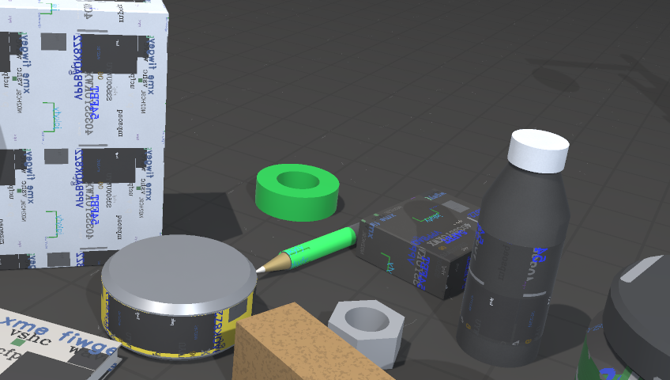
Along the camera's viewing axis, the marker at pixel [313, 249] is 57.9 centimeters out.
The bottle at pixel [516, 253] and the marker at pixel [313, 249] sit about 15.5 centimeters from each other.
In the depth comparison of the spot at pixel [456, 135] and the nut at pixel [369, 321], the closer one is the nut at pixel [369, 321].
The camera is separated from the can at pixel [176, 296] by 46.3 centimeters.
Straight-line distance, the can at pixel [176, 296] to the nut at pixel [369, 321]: 11.2 centimeters.
